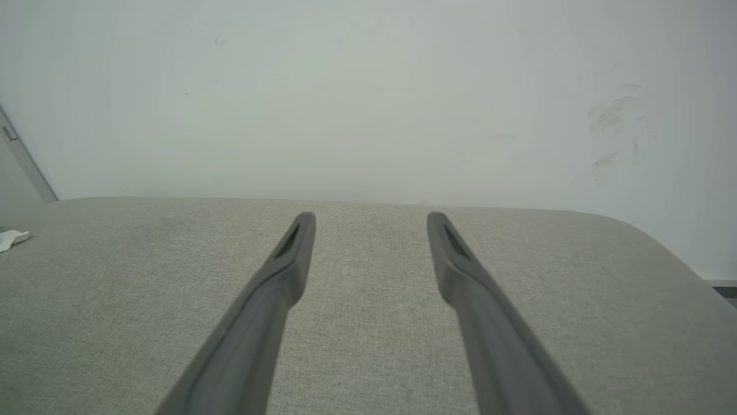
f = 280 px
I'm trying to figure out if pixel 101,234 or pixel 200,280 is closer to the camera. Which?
Pixel 200,280 sits closer.
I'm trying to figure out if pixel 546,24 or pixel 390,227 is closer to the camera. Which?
Pixel 390,227 sits closer.
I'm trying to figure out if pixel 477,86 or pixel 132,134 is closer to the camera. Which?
Pixel 477,86 sits closer.
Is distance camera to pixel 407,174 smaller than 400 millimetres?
No
